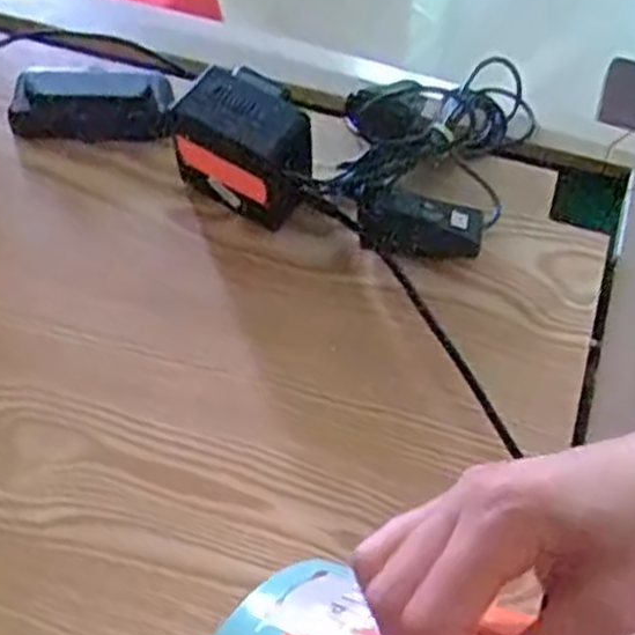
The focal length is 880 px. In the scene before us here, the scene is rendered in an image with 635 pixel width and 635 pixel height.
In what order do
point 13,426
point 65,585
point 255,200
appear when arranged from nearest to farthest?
point 65,585, point 13,426, point 255,200

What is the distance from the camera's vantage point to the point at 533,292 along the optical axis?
56.1cm

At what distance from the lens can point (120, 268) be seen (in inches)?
22.23

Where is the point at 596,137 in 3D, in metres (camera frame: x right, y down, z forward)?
(0.199, -0.128, 0.636)

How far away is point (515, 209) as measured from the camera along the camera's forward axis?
58.2 centimetres

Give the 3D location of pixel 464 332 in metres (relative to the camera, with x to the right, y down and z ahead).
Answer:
(0.091, 0.010, 0.542)

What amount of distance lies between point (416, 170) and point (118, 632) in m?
0.335

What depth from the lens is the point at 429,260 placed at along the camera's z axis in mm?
564

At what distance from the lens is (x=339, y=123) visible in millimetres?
621

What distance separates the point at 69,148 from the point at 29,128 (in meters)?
0.032

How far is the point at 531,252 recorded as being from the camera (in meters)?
0.575

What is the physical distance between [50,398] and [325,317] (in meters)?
0.170

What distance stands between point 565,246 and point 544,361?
0.284 ft

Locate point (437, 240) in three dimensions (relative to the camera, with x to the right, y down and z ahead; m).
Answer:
(0.075, -0.048, 0.552)

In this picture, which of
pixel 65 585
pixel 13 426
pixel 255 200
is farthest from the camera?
pixel 255 200

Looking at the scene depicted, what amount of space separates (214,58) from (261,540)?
382 mm

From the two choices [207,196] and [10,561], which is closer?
[10,561]

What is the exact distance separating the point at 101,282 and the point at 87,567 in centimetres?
18.2

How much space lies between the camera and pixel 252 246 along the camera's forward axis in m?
0.570

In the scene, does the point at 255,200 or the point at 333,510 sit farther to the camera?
the point at 255,200

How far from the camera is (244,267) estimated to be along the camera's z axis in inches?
22.25

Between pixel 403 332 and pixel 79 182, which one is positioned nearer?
pixel 403 332

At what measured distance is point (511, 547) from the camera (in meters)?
0.247
